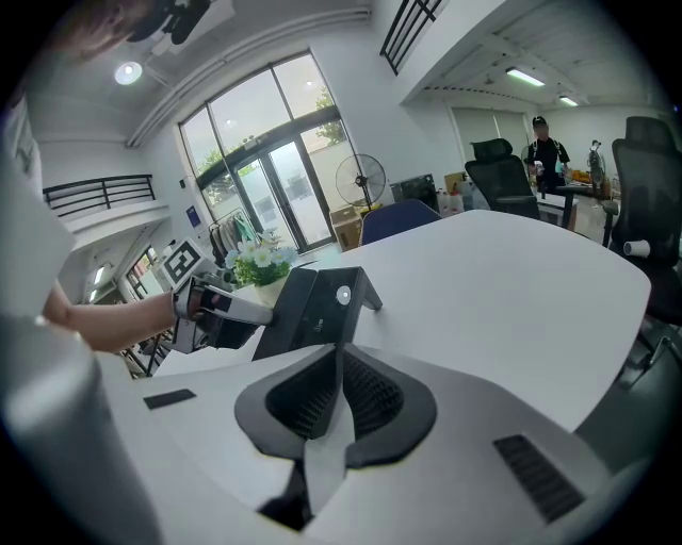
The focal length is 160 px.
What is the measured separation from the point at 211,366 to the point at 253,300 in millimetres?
262

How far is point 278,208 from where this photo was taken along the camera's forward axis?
10.648ft

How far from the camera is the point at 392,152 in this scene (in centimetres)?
270.7

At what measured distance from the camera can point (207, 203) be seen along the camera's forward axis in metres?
3.053

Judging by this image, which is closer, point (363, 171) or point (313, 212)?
point (363, 171)

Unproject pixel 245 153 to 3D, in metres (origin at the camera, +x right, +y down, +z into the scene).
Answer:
(-2.018, -2.412, 2.689)

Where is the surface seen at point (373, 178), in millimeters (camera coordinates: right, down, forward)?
(553, -1538, 2532)

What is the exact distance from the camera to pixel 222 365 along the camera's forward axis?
255 millimetres

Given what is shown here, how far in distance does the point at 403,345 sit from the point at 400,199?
2.689 metres

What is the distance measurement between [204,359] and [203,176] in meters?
4.476

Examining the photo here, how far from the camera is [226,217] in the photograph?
3206mm

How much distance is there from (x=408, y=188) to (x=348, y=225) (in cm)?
113.1

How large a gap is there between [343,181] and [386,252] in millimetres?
2706

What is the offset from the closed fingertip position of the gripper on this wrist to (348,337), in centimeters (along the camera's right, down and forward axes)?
(1.5, 2.1, 5.5)

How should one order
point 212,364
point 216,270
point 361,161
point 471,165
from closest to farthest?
point 216,270 → point 212,364 → point 471,165 → point 361,161

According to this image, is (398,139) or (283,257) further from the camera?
(398,139)

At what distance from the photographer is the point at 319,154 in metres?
2.905

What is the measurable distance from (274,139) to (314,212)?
1776mm

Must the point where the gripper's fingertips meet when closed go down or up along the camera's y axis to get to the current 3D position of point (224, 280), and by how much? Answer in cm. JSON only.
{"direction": "up", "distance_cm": 3.3}

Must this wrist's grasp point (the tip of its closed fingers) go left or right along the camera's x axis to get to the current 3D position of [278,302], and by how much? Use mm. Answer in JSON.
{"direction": "left", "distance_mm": 84}

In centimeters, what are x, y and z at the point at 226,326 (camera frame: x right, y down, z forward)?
(-16.9, 8.6, 20.1)

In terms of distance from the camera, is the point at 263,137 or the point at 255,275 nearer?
the point at 255,275

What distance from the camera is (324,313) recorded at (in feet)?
0.590

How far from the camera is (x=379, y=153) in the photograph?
272.7 centimetres

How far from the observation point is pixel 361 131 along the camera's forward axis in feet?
8.380

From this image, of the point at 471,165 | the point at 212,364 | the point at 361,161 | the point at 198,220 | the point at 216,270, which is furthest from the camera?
the point at 198,220

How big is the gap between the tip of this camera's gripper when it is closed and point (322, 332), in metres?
0.064
